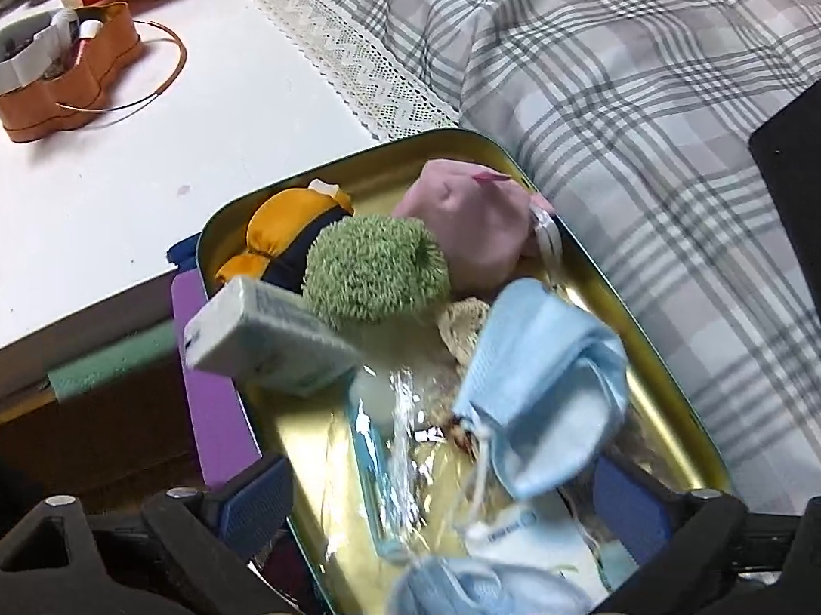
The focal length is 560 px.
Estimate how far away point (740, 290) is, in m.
0.26
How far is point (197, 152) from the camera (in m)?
0.41
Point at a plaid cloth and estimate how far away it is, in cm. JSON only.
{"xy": [615, 25], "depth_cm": 34.0}
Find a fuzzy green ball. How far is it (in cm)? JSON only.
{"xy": [372, 266], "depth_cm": 22.9}
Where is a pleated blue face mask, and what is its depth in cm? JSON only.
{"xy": [540, 399], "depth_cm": 21.0}
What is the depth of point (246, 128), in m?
0.42
